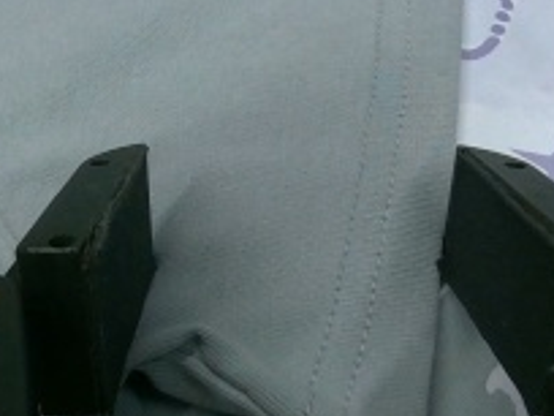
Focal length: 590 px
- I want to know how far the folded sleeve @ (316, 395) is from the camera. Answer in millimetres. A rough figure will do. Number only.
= 86
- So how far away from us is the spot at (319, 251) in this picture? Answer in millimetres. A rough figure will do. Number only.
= 95
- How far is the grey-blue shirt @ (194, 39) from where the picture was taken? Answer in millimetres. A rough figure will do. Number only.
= 113
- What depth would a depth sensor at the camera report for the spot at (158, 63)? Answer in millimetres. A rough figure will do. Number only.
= 110
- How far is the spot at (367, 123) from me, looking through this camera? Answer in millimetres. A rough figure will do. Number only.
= 103
